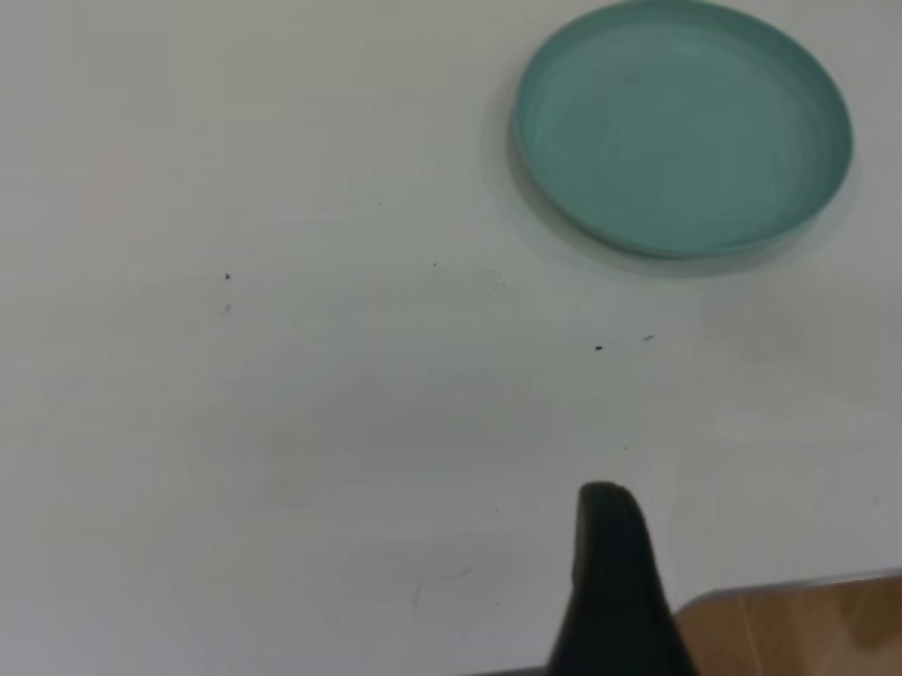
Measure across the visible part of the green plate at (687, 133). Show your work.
Physical span: about 19.6 cm
Edges: (515, 128), (850, 128)
Span in pixels = 850 - 515 = 335 px
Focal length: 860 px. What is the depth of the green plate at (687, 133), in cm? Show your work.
Depth = focal length * physical span / span in pixels = 860 * 19.6 / 335 = 50.3 cm
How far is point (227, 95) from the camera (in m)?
0.55
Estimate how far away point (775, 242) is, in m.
0.50
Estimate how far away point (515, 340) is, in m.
0.47
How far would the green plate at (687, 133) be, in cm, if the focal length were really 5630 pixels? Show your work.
Depth = focal length * physical span / span in pixels = 5630 * 19.6 / 335 = 329.4 cm
